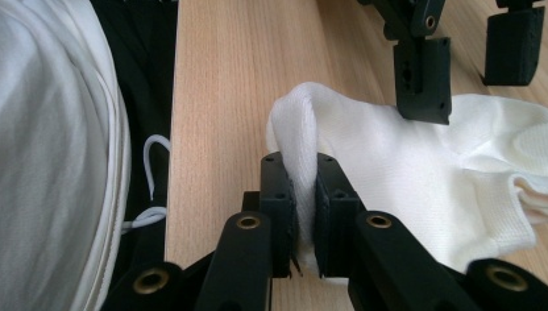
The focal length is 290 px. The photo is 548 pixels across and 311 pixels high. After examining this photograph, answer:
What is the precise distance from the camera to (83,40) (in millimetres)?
189

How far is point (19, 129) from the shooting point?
120mm

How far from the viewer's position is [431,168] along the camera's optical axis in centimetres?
12.6

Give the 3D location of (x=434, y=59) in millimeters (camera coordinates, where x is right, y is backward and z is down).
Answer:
(69, -122, -41)

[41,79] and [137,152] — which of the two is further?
[137,152]

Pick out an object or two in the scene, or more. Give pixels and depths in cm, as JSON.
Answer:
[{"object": "sock", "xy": [405, 170], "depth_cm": 12.2}]

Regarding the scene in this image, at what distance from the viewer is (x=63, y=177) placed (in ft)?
0.441

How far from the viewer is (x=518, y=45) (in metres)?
0.158

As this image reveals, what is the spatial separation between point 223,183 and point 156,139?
78 millimetres

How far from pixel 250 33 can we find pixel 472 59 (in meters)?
0.144

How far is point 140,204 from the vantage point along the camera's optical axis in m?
0.174

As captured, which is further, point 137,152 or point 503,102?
point 137,152

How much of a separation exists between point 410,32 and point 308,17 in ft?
0.254

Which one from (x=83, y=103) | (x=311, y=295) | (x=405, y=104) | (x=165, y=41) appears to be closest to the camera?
(x=311, y=295)

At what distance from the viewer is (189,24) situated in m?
0.162

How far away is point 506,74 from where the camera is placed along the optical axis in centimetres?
16.6

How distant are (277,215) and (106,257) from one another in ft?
0.407

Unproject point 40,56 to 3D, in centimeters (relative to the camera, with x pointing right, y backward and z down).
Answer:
(-11.8, -14.3, -5.0)
